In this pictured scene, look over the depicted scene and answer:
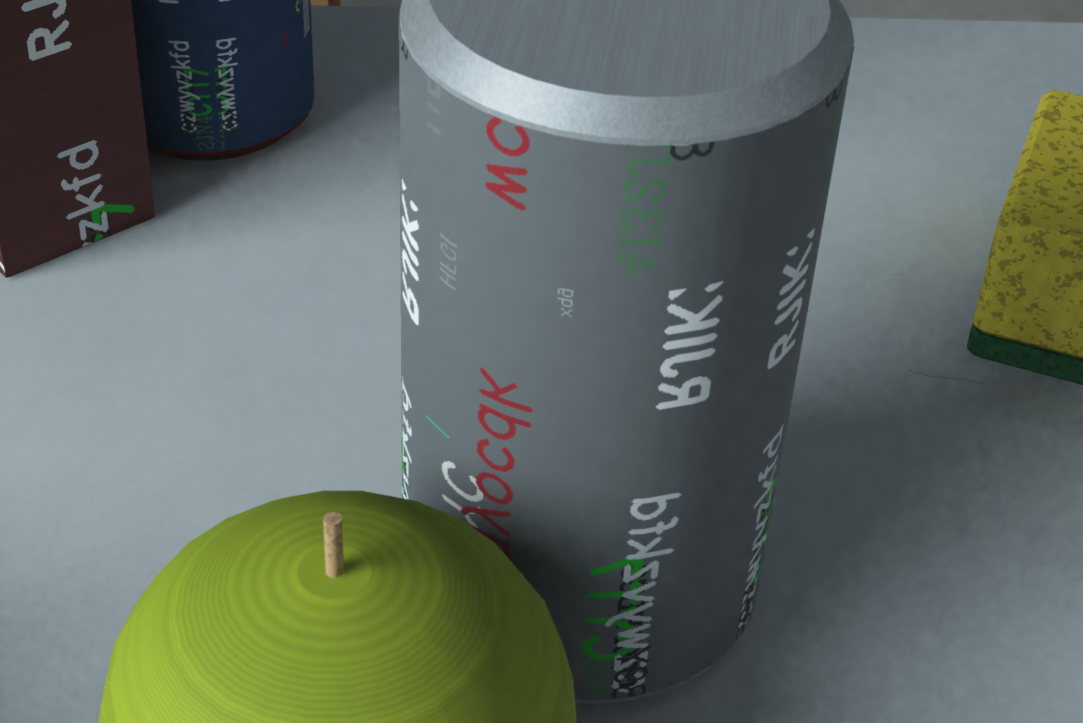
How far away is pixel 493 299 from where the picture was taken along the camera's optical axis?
0.853 ft

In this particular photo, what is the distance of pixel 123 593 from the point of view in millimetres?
329

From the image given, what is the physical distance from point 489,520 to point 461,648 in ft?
0.151

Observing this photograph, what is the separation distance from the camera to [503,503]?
28.4 centimetres

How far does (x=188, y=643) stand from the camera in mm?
243

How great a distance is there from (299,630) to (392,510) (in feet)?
0.090

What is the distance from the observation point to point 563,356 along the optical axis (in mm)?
261

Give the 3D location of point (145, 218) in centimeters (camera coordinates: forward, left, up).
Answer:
(41.8, 9.2, 3.3)

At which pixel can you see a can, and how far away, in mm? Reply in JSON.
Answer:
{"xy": [613, 299], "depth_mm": 253}

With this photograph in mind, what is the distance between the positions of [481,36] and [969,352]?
18.4cm

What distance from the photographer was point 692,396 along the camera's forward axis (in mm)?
268

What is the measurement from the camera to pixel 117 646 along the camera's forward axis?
259 millimetres

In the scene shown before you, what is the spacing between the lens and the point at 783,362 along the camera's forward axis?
0.917ft

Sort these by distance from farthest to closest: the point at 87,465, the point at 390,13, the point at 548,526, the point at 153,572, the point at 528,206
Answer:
the point at 390,13 > the point at 87,465 > the point at 153,572 > the point at 548,526 > the point at 528,206

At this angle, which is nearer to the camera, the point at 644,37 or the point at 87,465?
the point at 644,37

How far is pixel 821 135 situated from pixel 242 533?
3.93 inches

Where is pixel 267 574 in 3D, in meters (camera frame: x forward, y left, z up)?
(0.248, 0.038, -0.029)

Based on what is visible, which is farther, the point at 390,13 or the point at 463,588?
the point at 390,13
